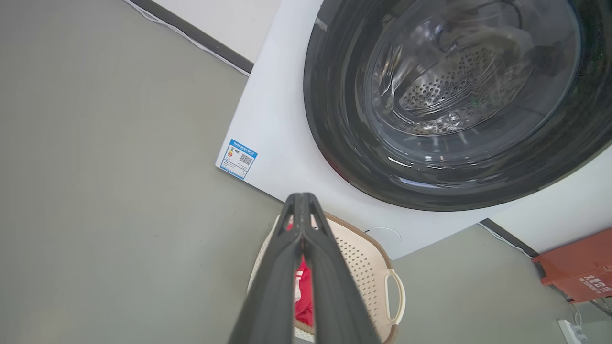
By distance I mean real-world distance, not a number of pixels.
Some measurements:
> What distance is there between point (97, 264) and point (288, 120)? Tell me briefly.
Straight line: 455mm.
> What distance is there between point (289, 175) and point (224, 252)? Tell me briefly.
Straight line: 248mm.
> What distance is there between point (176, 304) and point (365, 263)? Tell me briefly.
Straight line: 428mm.
